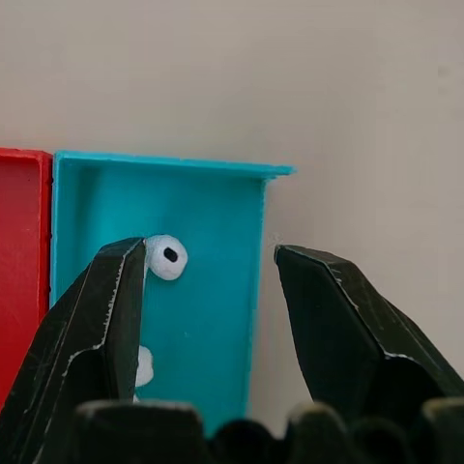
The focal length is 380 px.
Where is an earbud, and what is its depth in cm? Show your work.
Pixel: (165, 253)
Endpoints: (166, 235), (166, 279)
Span in pixels = 279 − 235 = 44 px
Actual span ≈ 1.6 cm
Distance from the camera = focal length × actual span / span in pixels = 380 × 1.6 / 44 = 13.8 cm
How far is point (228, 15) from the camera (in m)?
0.137
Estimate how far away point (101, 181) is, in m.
0.134
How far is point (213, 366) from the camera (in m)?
0.145
